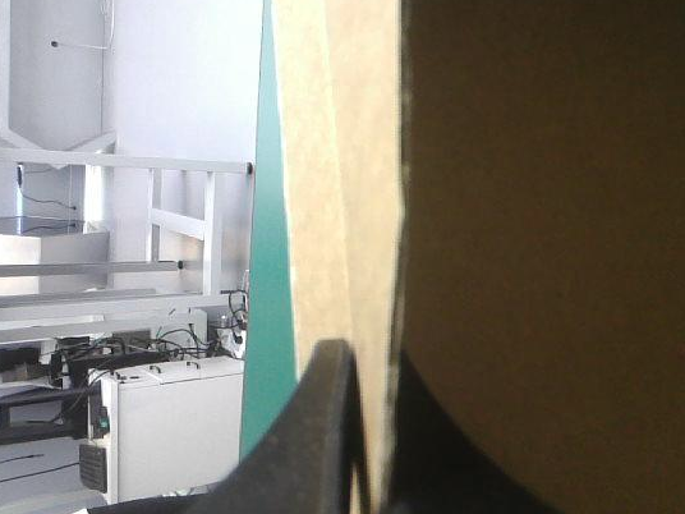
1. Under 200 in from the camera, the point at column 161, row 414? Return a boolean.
True
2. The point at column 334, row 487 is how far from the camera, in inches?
2.9 in
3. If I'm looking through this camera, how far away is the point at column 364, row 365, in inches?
3.6 in
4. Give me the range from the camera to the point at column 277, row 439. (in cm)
8.4 cm
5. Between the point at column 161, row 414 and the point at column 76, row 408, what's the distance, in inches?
13.6 in
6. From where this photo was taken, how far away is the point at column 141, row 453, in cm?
209.0 cm
